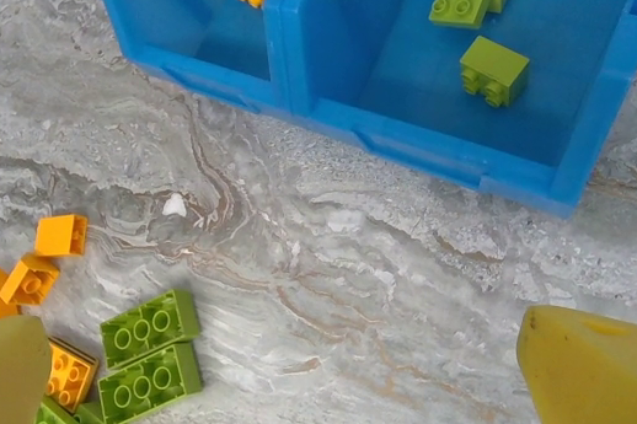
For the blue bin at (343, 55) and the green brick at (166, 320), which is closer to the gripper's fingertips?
The blue bin.
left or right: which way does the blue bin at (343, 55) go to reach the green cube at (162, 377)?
Left.
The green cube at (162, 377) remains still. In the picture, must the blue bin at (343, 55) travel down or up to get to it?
Down.
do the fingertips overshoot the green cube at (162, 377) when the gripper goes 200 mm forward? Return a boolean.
True
